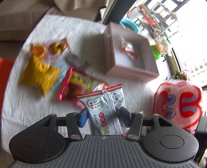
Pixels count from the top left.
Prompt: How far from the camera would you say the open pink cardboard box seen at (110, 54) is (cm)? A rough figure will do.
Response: Its depth is about 28 cm.

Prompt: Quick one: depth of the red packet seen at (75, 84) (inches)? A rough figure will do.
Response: Depth: 9 in.

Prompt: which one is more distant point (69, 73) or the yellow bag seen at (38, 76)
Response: Point (69, 73) is further.

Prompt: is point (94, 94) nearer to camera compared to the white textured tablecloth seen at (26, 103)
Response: yes

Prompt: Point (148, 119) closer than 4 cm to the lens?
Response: no

